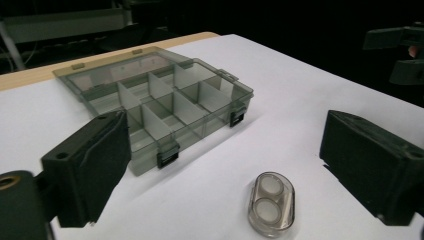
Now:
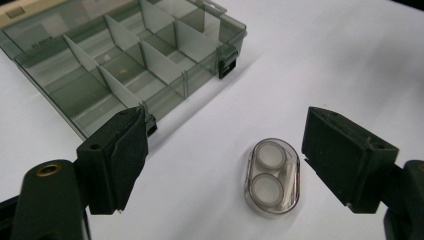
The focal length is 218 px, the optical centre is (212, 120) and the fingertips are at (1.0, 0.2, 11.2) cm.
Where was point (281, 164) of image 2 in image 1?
[279, 192]
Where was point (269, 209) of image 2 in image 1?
[269, 225]
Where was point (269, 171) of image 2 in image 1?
[269, 197]
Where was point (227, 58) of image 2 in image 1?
[238, 110]
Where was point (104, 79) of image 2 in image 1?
[142, 115]
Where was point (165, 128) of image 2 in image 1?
[184, 158]
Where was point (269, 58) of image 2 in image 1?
[270, 116]
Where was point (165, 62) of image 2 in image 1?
[191, 107]
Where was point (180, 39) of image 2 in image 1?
[201, 95]
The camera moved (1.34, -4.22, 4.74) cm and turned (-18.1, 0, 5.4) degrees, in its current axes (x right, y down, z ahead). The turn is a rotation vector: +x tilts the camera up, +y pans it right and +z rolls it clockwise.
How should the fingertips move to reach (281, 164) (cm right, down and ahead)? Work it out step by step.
Match in image 1: (279, 192)
Lens distortion: small
With the camera's turn undone = (279, 192) rotated by (18.1, 0, -5.4) degrees = (279, 115)
Parallax in y = 115 - 164 = -49 px
Pixels from centre = 115 - 120 = -5 px
Depth = (focal length · move down - pixels from centre · move ahead) / parallax = (218 · (-4.22) - (-5) · 4.74) / (-49) = (-919.96 - (-23.7)) / (-49) = -896.26 / (-49) = 18.3 cm
Right of the camera = (x - centre x) · depth / focal length = (281 - 212) · 18.3 / 218 = 5.8 cm
Down from the camera = (y - centre y) · depth / focal length = (164 - 120) · 18.3 / 218 = 3.7 cm
From the fingertips = (right, down, depth) - fingertips = (5.8, 3.7, 18.3) - (1.0, 0.2, 11.2) = (4.8, 3.5, 7.1) cm
Between the fingers? no
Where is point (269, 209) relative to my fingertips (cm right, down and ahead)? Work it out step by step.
Match in image 1: (269, 225)
Lens distortion: small
With the camera's turn undone = (269, 225) rotated by (18.1, 0, -5.4) degrees = (270, 144)
Parallax in y = 144 - 209 = -65 px
Pixels from centre = 144 - 120 = 24 px
Depth = (focal length · move down - pixels from centre · move ahead) / parallax = (218 · (-4.22) - 24 · 4.74) / (-65) = (-919.96 - 113.76) / (-65) = -1033.72 / (-65) = 15.9 cm
Right of the camera = (x - centre x) · depth / focal length = (269 - 212) · 15.9 / 218 = 4.2 cm
Down from the camera = (y - centre y) · depth / focal length = (209 - 120) · 15.9 / 218 = 6.5 cm
From the fingertips = (right, down, depth) - fingertips = (4.2, 6.5, 15.9) - (1.0, 0.2, 11.2) = (3.2, 6.3, 4.7) cm
Between the fingers? no
